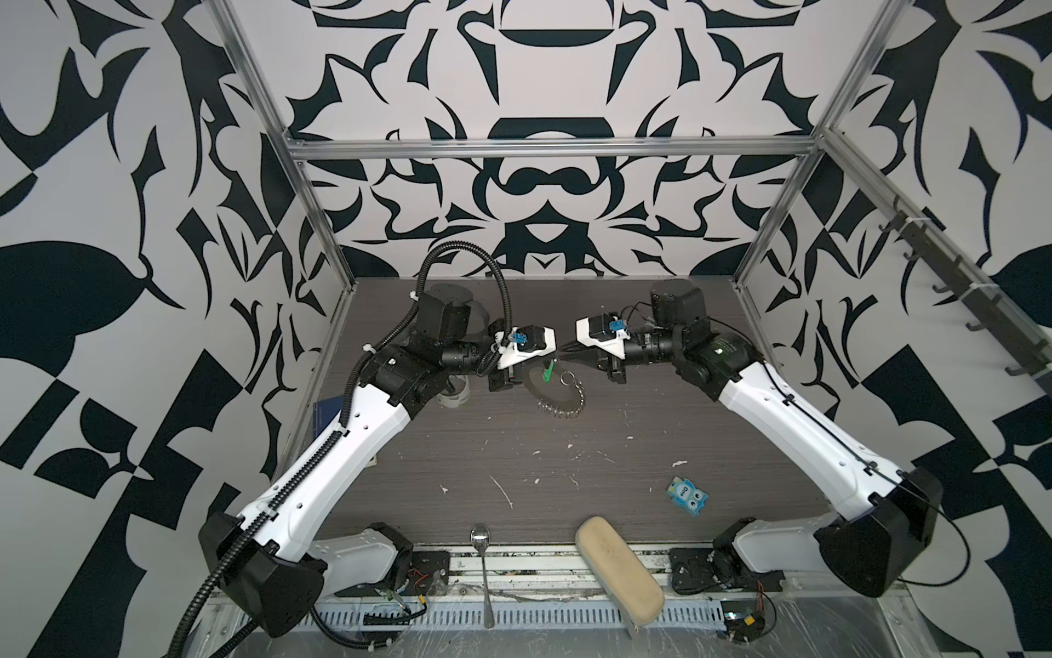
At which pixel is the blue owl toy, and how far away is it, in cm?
(682, 492), 83.1 cm
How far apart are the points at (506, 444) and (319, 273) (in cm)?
68.2
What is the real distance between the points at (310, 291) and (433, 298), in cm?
72.9
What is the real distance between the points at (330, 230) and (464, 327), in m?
0.77
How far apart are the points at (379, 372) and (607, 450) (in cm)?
58.3
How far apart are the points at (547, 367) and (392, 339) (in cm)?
25.4
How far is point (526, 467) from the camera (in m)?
0.88
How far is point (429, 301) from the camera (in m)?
0.51
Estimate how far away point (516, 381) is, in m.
0.59
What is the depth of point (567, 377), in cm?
68.2
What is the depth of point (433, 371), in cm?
50.8
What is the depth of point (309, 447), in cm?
44.2
